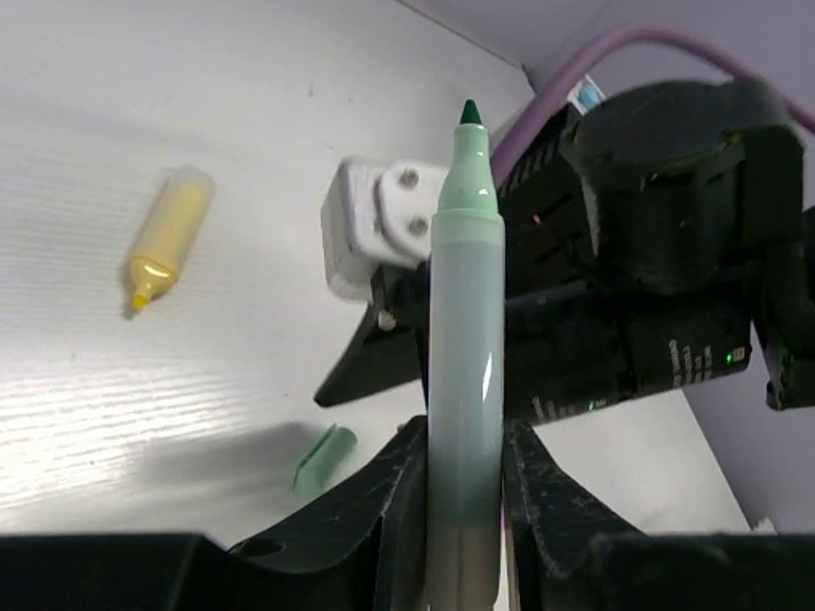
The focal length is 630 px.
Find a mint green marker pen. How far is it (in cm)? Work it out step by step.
Position in the image: (466, 262)
Edges: (428, 364), (501, 365)
Size in the image = √((501 - 428)² + (365 - 364)²) = 73 px
Physical size ≈ 1.4 cm
Distance from the camera = focal length × physical size / size in the image = 630 × 1.4 / 73 = 12.1 cm
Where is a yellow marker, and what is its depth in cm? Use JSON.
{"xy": [166, 238], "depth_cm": 31.8}
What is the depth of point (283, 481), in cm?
32.1
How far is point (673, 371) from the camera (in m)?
0.252
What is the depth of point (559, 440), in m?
0.535
